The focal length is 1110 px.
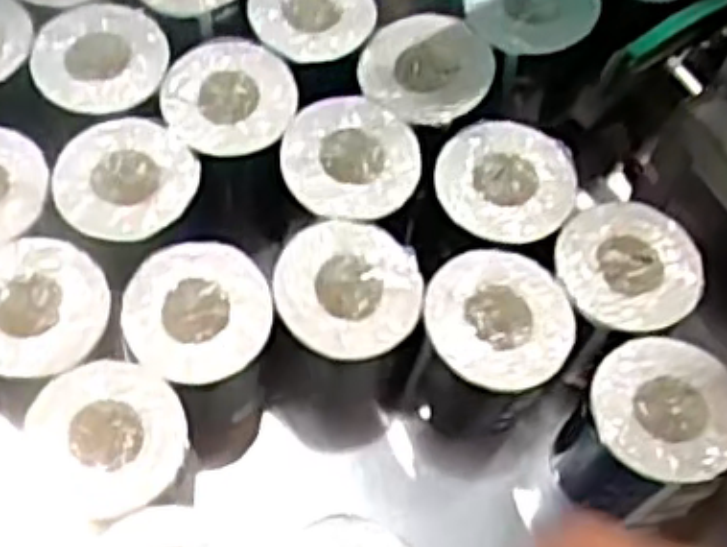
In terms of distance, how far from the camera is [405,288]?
27.28 inches

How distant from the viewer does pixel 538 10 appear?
77.0cm

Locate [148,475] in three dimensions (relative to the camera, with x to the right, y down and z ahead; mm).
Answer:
(-125, 117, 640)

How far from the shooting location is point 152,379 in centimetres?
65.5

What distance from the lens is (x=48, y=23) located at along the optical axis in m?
0.760

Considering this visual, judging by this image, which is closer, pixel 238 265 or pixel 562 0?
pixel 238 265

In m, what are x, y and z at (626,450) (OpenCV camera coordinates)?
(0.156, 0.105, 0.666)

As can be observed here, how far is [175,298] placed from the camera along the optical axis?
0.680 m

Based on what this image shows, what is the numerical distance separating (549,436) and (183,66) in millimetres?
357

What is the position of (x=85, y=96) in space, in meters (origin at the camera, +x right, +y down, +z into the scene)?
(-0.188, -0.119, 0.742)

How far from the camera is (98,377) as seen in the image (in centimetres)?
65.4

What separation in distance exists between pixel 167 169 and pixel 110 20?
0.127 metres

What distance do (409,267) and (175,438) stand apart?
18.0 cm

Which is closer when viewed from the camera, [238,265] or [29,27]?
[238,265]

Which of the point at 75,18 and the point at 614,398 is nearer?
the point at 614,398

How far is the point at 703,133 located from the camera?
28.03 inches

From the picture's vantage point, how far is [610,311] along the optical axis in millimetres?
707

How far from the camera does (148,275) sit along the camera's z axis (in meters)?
0.682

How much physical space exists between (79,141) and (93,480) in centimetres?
22.6

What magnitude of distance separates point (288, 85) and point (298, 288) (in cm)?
15.1
